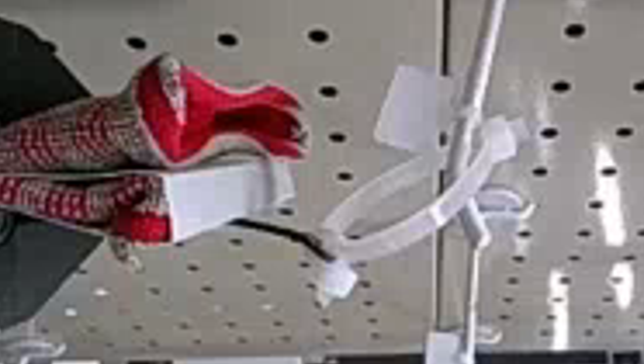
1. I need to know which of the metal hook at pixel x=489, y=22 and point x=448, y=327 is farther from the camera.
point x=448, y=327
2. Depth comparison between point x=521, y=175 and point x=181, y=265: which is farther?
point x=181, y=265
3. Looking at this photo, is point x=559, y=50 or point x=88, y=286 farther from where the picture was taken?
point x=88, y=286
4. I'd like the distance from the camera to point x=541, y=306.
44.0 cm
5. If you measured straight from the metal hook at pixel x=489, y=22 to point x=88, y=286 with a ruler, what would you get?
32.3 cm
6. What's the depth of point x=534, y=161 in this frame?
30.2 cm
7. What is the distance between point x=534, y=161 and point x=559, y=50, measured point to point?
7.0 cm
